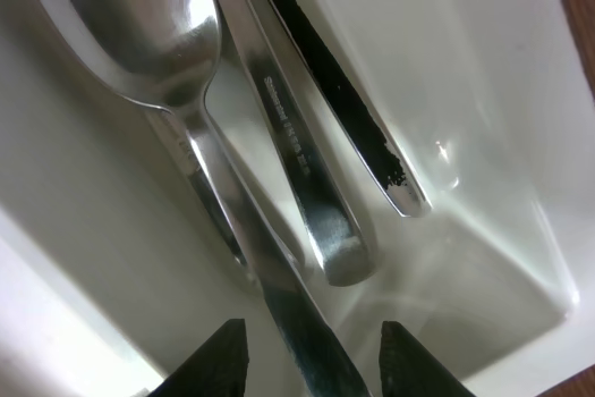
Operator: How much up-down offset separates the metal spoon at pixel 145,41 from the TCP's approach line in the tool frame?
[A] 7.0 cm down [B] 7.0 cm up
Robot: B
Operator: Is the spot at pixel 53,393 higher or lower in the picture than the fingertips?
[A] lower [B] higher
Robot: A
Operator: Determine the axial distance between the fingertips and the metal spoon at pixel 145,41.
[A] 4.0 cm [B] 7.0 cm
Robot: A
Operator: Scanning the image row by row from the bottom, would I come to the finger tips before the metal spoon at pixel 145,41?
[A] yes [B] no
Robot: A
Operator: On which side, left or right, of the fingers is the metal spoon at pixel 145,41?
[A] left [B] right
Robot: A
